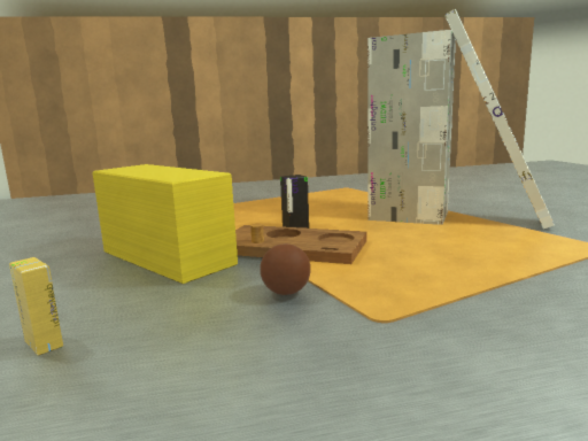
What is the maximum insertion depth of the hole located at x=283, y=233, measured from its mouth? around 0.9 cm
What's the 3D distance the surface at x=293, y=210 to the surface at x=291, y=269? around 19.4 cm
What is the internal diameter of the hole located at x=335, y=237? around 3.7 cm
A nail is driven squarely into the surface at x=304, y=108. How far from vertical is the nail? around 90 deg
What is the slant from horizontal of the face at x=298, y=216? around 90 deg
